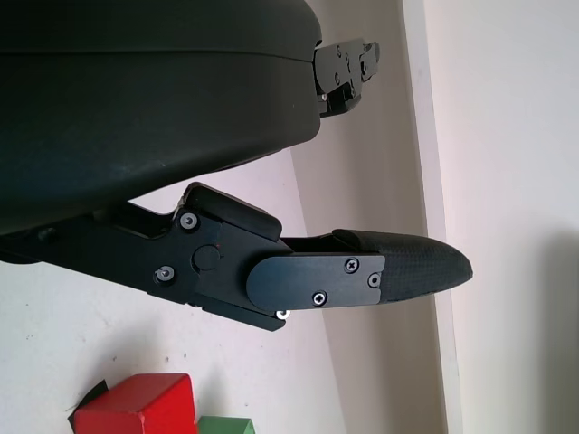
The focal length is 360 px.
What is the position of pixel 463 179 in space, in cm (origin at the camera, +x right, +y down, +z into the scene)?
(22.8, -4.5, 46.1)

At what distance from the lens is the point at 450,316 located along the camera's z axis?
1.753ft

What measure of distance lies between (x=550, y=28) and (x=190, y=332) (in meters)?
0.475

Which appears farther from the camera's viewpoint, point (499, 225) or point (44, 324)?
point (499, 225)

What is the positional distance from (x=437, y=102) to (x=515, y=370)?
451 mm

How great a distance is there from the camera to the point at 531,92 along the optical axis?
0.407 meters

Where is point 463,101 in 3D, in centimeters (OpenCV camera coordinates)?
(21.1, -13.5, 42.5)

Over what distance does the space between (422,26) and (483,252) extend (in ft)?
1.019

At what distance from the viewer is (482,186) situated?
1.511 ft

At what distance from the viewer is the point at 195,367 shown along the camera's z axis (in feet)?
0.916

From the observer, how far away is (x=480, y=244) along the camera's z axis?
1.617ft

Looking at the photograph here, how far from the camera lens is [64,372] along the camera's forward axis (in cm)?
18.2

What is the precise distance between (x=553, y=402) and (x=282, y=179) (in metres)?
0.579

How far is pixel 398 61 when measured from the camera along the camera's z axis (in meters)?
0.409

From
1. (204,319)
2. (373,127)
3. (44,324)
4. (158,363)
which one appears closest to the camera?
(44,324)

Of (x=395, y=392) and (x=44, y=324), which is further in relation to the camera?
(x=395, y=392)

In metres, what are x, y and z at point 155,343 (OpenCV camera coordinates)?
(-0.092, 0.089, 0.242)

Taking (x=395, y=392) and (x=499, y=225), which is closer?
(x=499, y=225)

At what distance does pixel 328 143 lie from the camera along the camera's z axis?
0.475 metres

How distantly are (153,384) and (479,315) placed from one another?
502 millimetres

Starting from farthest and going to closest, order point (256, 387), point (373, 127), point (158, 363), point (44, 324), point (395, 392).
point (395, 392) → point (373, 127) → point (256, 387) → point (158, 363) → point (44, 324)

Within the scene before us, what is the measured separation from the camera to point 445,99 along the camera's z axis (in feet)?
1.400

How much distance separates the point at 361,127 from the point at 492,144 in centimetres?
16.3
